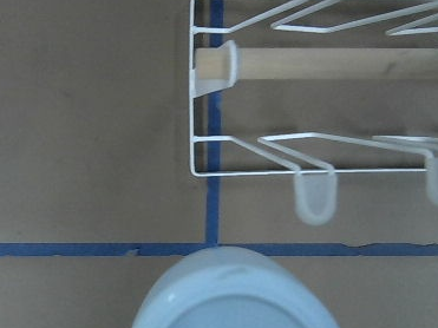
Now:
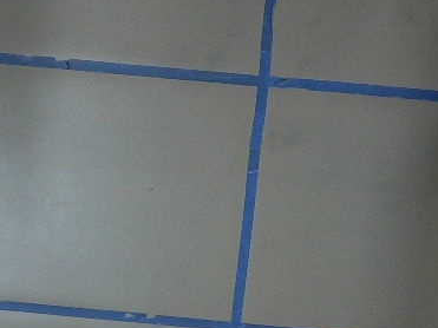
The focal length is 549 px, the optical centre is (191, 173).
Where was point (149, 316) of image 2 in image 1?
out of view
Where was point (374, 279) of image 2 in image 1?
out of view
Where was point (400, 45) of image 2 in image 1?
[52, 193]
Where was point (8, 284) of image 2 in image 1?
out of view
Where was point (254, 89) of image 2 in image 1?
out of view
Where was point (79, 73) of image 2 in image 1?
out of view
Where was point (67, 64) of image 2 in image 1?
out of view
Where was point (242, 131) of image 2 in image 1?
out of view
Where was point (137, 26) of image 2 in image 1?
out of view
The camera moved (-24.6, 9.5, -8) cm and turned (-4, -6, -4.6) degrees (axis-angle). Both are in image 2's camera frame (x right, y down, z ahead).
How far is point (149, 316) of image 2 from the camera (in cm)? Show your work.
Same point in image 1: out of view, so can't triangulate
Estimated depth ≈ 53.9 cm
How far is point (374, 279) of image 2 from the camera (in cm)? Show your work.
Same point in image 1: out of view, so can't triangulate
Estimated depth ≈ 52.7 cm
